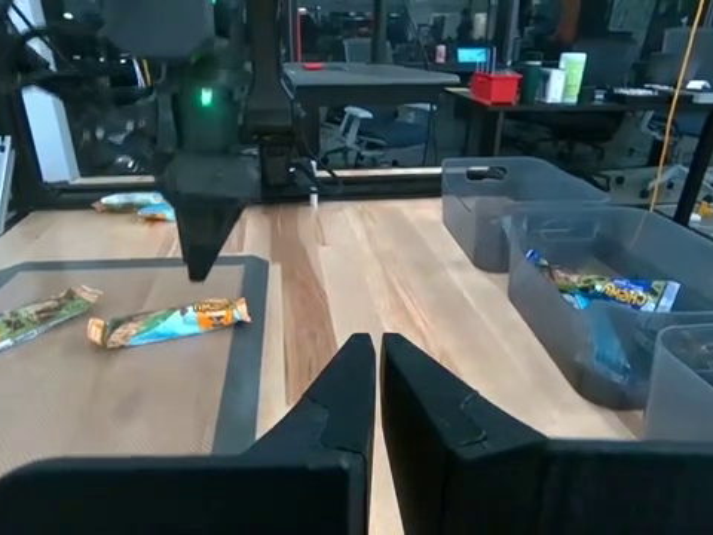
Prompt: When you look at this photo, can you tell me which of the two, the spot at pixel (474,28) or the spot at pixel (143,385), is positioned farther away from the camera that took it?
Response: spot at pixel (474,28)

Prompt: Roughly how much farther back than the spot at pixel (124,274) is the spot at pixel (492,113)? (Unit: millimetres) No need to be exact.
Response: 2020

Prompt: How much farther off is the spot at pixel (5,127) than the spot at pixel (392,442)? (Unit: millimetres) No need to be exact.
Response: 555

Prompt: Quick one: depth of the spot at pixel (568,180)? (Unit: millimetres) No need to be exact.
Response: 581

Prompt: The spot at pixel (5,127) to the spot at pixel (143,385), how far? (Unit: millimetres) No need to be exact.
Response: 529

